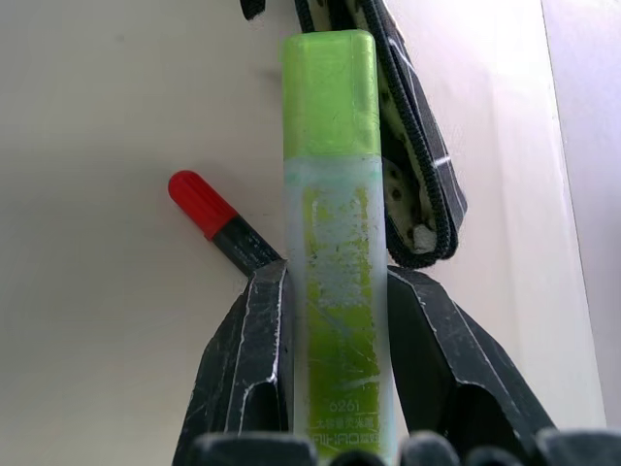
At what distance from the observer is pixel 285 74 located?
0.10 metres

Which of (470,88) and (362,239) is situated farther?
(470,88)

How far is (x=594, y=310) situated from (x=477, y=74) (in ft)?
0.55

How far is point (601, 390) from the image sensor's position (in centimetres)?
22.5

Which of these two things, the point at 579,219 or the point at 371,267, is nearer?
the point at 371,267

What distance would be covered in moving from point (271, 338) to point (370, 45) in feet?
0.24

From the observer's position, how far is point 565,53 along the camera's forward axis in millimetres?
272

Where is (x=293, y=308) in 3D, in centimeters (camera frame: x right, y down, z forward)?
(-0.3, 1.7, 8.7)

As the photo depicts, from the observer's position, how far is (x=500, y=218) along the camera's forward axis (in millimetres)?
230

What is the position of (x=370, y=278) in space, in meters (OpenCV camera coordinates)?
(0.015, 0.011, 0.087)

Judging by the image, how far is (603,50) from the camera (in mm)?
284

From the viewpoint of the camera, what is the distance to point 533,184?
0.797ft

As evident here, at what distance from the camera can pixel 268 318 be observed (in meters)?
0.07

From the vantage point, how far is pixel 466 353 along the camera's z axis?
6.2 centimetres

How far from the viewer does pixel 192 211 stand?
17.0cm

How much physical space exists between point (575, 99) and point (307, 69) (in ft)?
0.87

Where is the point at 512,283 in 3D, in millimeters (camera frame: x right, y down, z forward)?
(122, 31, 223)

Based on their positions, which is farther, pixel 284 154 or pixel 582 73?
pixel 582 73

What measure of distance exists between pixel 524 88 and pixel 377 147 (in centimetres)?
22.2

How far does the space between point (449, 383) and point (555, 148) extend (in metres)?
0.26
